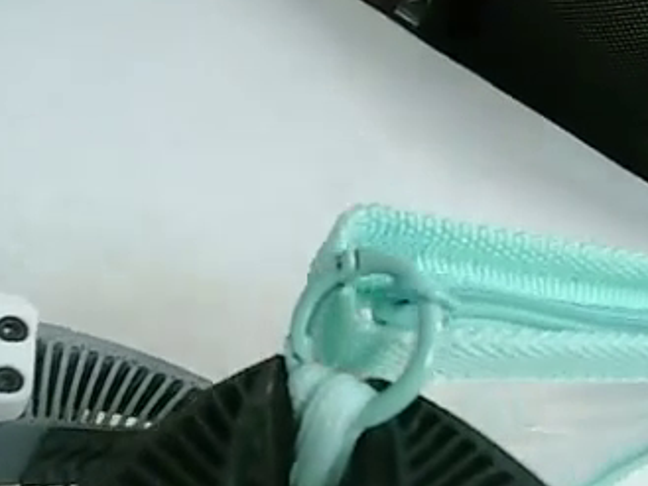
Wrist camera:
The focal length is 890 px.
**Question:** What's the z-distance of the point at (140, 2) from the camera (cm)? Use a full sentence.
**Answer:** Measured from the camera, the point at (140, 2) is 49.7 centimetres away.

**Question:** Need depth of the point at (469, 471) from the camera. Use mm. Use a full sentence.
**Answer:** From the lens, the point at (469, 471) is about 105 millimetres away.

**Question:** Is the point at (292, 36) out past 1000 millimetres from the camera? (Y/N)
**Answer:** N

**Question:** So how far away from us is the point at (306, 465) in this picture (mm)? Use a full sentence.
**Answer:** The estimated depth of the point at (306, 465) from the camera is 126 millimetres.

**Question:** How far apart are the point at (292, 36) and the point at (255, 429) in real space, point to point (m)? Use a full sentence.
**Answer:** The segment joining the point at (292, 36) and the point at (255, 429) has a length of 0.415 metres.

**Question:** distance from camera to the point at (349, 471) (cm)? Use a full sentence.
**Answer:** Looking through the camera, the point at (349, 471) is about 12.7 centimetres away.

